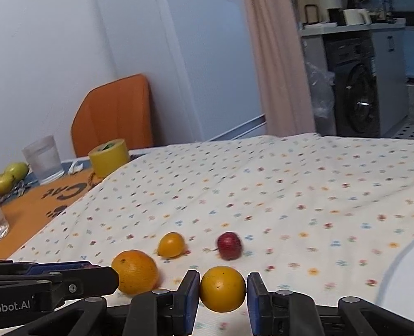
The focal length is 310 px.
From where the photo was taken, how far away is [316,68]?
1.37 meters

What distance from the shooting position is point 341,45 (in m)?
1.50

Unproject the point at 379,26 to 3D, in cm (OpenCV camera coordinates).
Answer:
(113.7, -100.9, 170.9)

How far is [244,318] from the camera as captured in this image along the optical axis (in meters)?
0.20

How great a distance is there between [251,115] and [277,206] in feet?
3.10

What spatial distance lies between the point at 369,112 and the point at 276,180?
1720 millimetres

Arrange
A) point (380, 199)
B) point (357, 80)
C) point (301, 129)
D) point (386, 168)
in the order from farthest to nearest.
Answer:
point (357, 80)
point (301, 129)
point (386, 168)
point (380, 199)

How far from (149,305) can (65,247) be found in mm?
310

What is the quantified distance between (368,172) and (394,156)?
0.215 feet

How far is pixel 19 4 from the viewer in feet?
3.46

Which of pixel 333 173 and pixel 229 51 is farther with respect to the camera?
pixel 229 51

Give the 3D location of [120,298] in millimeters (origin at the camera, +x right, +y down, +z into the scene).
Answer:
(-81, 117, 256)

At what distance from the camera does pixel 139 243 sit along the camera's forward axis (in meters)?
0.33

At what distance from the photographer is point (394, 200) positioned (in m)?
0.28

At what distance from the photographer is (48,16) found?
3.789 ft

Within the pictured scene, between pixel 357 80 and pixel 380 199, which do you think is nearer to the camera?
pixel 380 199

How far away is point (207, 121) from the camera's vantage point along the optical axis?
1.09m
